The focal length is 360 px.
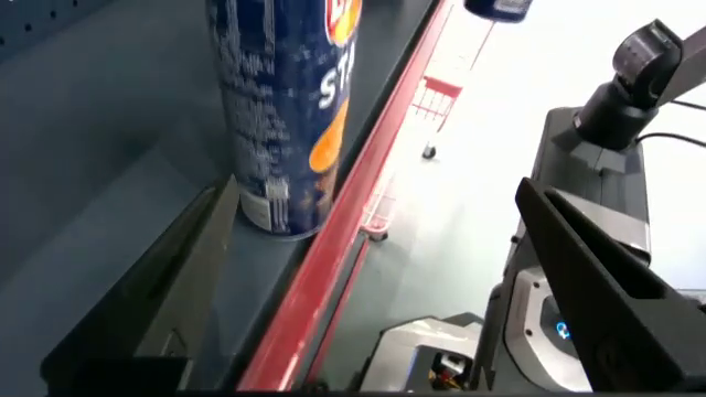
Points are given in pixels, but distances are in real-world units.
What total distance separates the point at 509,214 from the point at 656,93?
3.827ft

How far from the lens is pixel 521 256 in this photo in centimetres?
45.4

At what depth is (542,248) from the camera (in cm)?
11.5

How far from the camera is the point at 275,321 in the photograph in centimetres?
21.9

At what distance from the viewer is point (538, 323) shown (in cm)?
38.6

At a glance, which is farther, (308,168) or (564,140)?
(564,140)

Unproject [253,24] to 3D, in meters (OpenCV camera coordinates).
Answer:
(-0.037, -0.065, 0.131)

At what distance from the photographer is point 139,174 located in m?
0.263

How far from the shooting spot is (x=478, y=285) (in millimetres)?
1349

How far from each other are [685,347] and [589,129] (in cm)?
56.4

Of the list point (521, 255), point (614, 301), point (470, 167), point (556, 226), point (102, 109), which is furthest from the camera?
point (470, 167)

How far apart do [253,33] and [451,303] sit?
1.284 meters

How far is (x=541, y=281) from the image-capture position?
418mm

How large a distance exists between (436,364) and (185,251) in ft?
3.435

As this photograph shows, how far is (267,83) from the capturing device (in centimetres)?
15.0

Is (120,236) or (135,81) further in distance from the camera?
(135,81)

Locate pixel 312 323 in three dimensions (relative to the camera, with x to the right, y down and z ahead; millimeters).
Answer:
(-29, 83, 251)

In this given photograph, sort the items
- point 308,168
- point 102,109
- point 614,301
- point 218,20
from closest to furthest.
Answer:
point 614,301
point 218,20
point 308,168
point 102,109

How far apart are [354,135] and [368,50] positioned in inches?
5.28

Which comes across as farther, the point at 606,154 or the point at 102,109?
the point at 606,154

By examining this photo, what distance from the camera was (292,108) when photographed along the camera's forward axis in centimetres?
16.1

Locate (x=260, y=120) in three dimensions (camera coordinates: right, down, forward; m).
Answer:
(-0.043, -0.038, 0.166)

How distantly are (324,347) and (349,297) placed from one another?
7.39 inches
